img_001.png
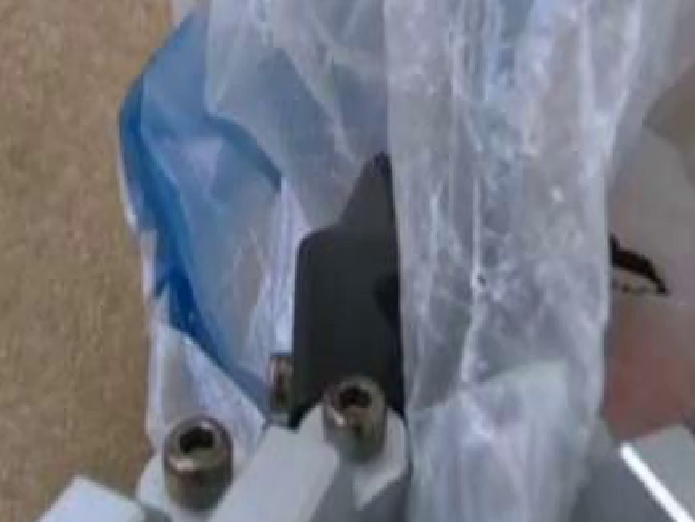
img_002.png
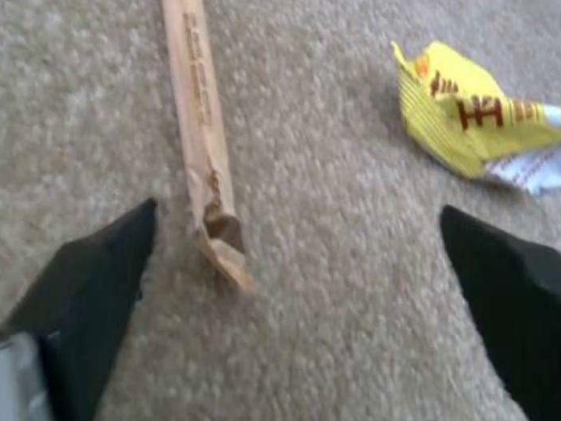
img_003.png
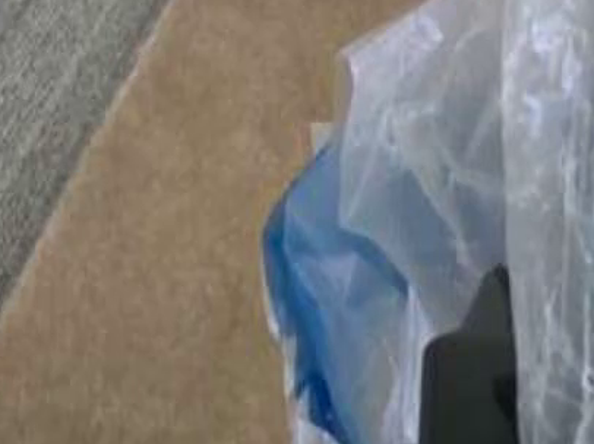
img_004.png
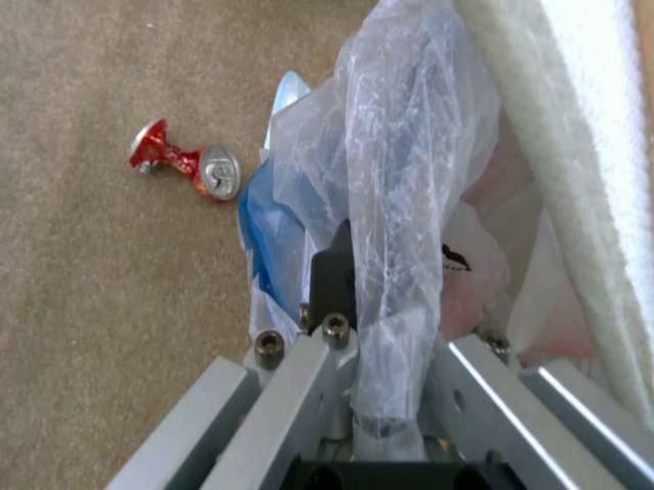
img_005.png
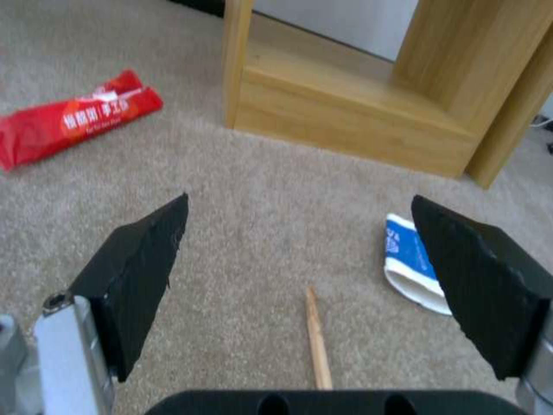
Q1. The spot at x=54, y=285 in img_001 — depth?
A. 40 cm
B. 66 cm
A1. A

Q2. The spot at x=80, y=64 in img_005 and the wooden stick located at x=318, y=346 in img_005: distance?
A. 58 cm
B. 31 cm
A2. A

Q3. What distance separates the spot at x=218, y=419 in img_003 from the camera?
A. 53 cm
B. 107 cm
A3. A

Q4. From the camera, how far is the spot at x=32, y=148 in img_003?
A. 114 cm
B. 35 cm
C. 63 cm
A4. C

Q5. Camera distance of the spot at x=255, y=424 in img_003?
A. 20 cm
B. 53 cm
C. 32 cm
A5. B

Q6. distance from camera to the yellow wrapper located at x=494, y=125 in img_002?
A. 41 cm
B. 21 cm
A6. B

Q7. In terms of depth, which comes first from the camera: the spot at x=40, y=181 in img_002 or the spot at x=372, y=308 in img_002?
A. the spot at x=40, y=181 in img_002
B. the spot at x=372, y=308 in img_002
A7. A

